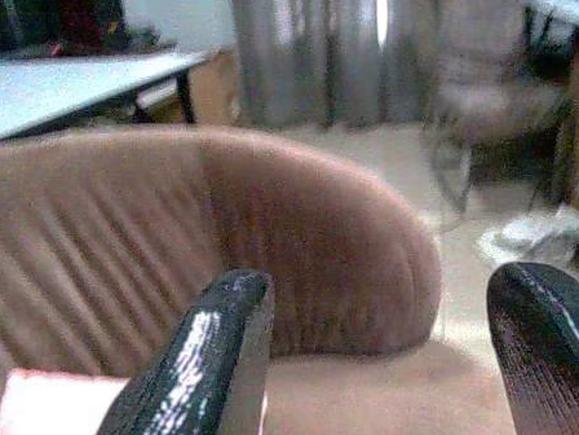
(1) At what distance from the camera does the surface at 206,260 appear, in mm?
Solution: 710 mm, roughly.
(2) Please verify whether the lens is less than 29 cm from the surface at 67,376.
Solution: no
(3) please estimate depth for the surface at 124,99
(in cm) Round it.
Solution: Looks like 109 cm.
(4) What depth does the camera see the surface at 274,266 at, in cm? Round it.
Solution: 71 cm.
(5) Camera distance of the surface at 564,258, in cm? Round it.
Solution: Estimated at 149 cm.
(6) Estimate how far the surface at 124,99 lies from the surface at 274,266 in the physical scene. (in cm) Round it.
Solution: About 57 cm apart.
